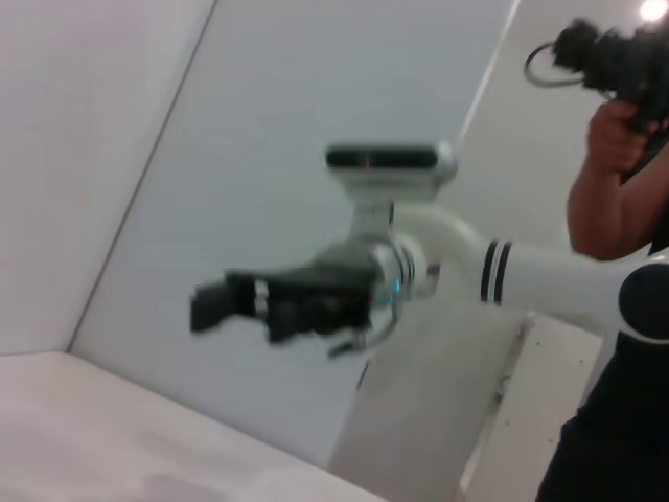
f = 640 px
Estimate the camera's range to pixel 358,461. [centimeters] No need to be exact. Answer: Looks like 187 centimeters.
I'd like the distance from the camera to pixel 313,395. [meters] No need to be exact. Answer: I'd say 0.88 meters.
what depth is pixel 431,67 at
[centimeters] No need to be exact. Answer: Pixel 431,67 sits about 88 centimeters away.
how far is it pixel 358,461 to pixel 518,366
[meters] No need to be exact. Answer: Somewhere around 0.56 meters.
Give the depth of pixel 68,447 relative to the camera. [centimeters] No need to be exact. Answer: Roughly 59 centimeters.
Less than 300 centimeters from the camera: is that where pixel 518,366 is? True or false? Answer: True.
